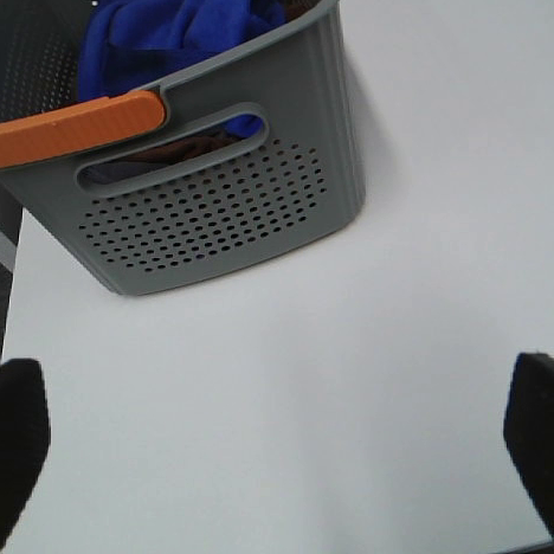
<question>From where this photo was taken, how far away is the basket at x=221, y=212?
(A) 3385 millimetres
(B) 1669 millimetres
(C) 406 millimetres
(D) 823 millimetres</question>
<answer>C</answer>
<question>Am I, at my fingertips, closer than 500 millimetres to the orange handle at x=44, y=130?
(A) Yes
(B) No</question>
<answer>A</answer>
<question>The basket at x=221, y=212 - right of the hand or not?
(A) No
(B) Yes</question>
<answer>A</answer>
